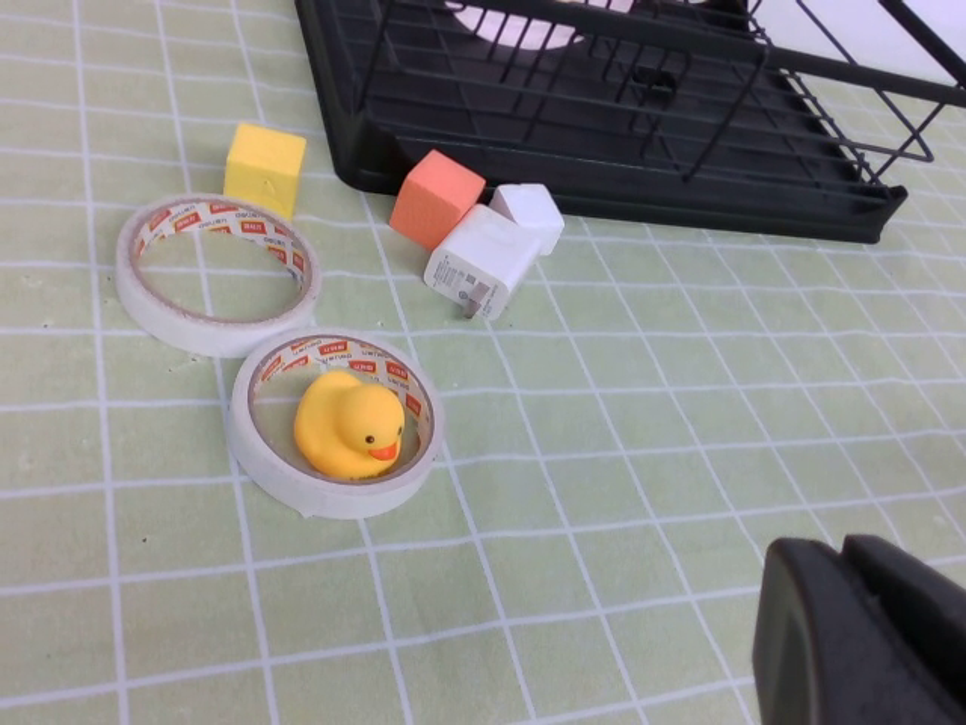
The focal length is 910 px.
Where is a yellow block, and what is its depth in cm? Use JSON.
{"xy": [263, 169], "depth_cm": 44.6}
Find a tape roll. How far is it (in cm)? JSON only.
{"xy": [199, 212], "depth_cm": 44.9}
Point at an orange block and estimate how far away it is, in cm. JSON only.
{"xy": [441, 189], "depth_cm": 48.8}
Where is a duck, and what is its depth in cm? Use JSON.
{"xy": [350, 422], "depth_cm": 36.9}
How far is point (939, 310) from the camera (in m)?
0.649
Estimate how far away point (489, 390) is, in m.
0.451
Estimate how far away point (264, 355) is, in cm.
39.6
